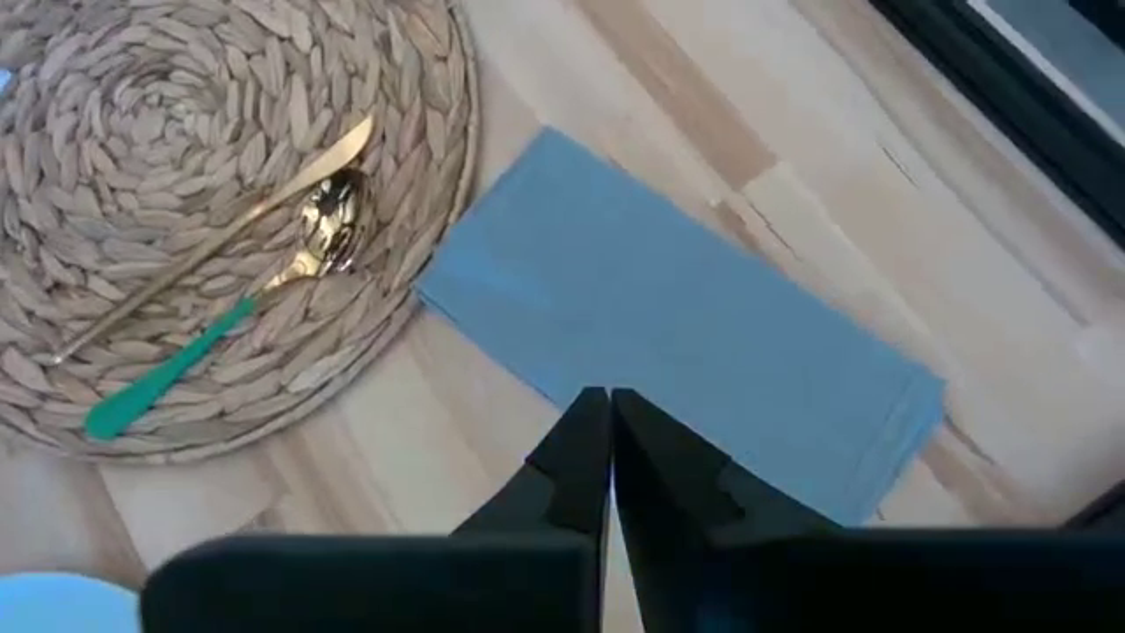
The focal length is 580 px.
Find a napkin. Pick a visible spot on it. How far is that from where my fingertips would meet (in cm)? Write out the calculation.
Where the fingertips would meet: pixel (620, 419), depth ≈ 10.9 cm
Napkin: pixel (600, 292), depth ≈ 29.1 cm
Ahead = object depth - fingertip depth = 29.1 - 10.9 = 18.2 cm
Right of the fingertips ≈ 0.7 cm
Down from the fingertips ≈ -3.3 cm
Distance = √(ahead² + right² + down²) = √(18.2² + 0.7² + (-3.3)²) = 18.5 cm
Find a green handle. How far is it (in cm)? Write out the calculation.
Location: (123, 407)
Edge pixels: (87, 434), (251, 312)
Apparent size = √((251 - 87)² + (434 - 312)²) = 204 px
Actual size ≈ 10.5 cm
Distance from the camera = focal length × actual size / apparent size = 580 × 10.5 / 204 = 29.9 cm
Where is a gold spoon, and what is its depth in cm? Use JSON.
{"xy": [338, 218], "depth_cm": 30.8}
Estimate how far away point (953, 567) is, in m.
0.036
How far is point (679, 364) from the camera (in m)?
0.280
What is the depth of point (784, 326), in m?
0.279
